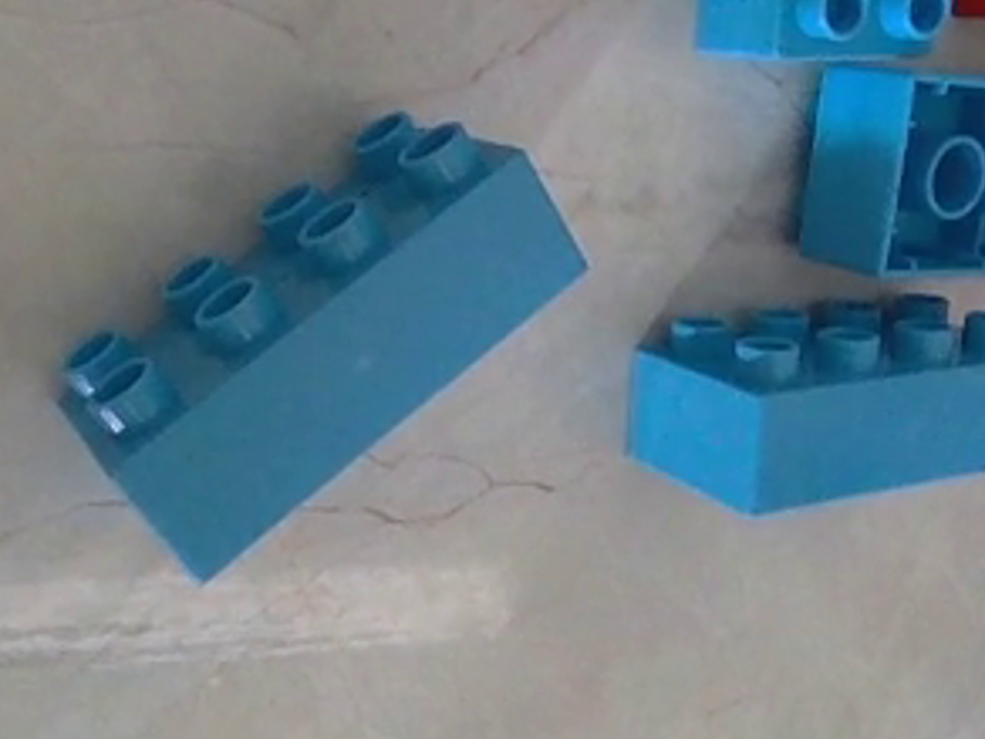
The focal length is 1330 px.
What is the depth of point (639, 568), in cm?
23.1
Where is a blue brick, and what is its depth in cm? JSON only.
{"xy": [942, 173], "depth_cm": 21.5}
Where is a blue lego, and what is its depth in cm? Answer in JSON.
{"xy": [285, 359], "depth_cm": 15.5}
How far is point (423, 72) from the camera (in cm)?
18.7
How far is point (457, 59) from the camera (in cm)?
18.9
